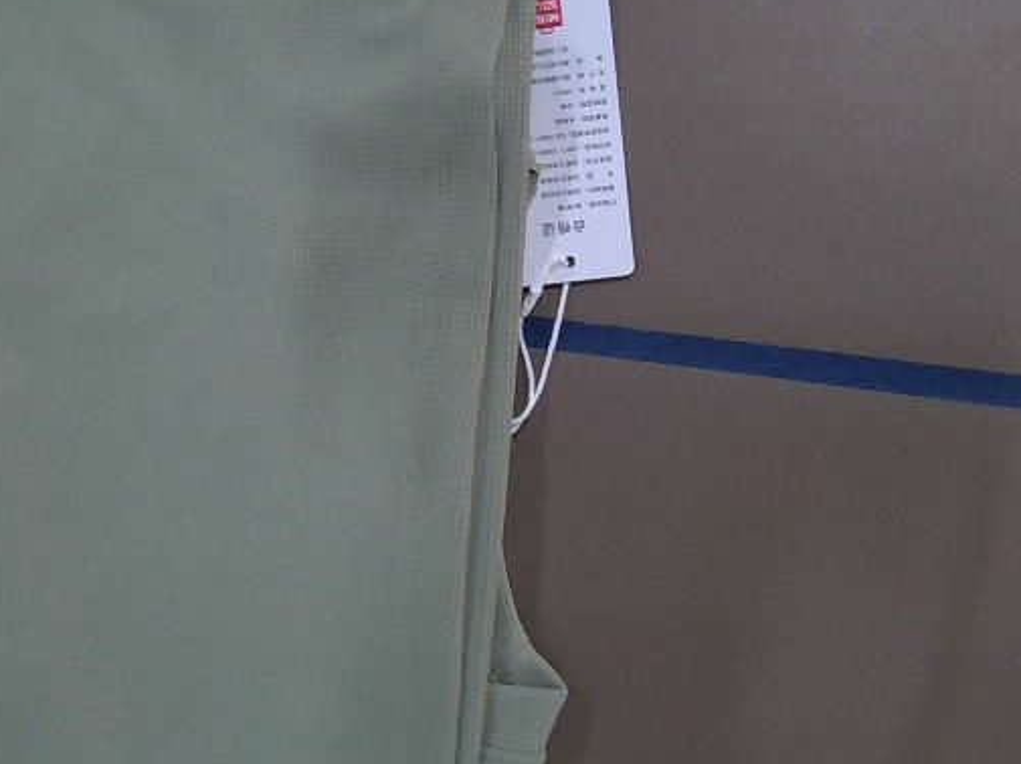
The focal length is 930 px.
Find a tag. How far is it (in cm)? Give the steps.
Pixel: (581, 221)
Opposite edges: (530, 128), (619, 121)
Span in the image = √((619 − 530)² + (128 − 121)²) = 89 px
Physical span ≈ 2.8 cm
Distance = focal length × physical span ÷ span in the image = 930 × 2.8 ÷ 89 = 29.3 cm
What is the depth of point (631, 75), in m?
0.294
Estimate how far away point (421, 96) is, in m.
0.289
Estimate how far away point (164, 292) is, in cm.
29.9
